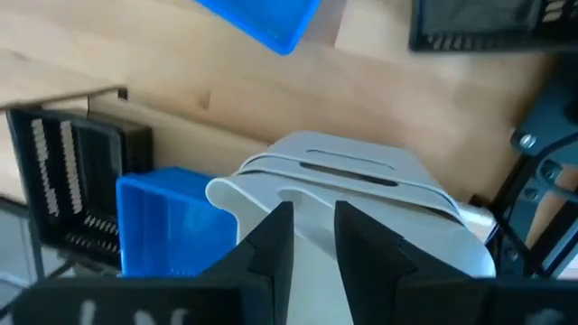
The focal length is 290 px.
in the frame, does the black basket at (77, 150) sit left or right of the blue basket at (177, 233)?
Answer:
left
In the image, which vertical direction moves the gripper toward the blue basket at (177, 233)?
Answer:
down
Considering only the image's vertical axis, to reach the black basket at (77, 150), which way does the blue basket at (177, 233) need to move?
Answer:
up
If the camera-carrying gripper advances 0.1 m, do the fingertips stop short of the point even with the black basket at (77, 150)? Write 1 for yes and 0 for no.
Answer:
1
